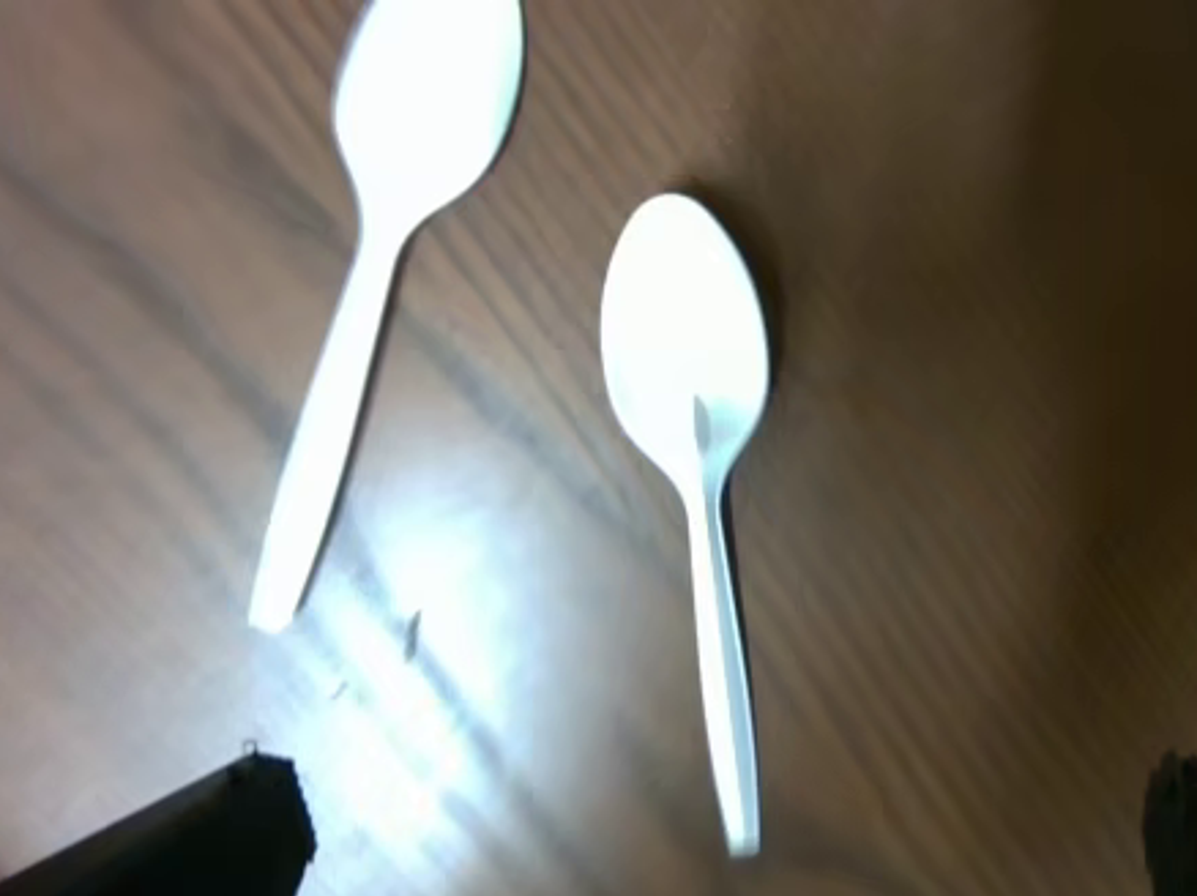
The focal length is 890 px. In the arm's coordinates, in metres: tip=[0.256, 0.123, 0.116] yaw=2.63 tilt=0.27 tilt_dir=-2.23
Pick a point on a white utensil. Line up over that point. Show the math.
White utensil: pixel (438, 50)
Going straight down, the gripper lands at: (689, 534)
Offset right in the image ≈ -0.058 m
Offset up in the image ≈ 0.111 m
Image right, in the arm's axes = (cos(yaw), sin(yaw)) = (cos(2.63), sin(2.63)) = (-0.872, 0.490)
Image up, in the arm's axes = (-sin(yaw), cos(yaw)) = (-0.490, -0.872)
Move = offset right × image right + offset up × image up = -0.058 × (-0.872, 0.490) + 0.111 × (-0.490, -0.872) = (-0.004, -0.125) m
Target = tip + move = (0.256, 0.123) + (-0.004, -0.125) = (0.252, -0.002) m
Distance to move = √((-0.004)² + (-0.125)²) = 0.125 m
Lined up before moving (within 0.02 m)? 0.125 ≥ 0.02, so no
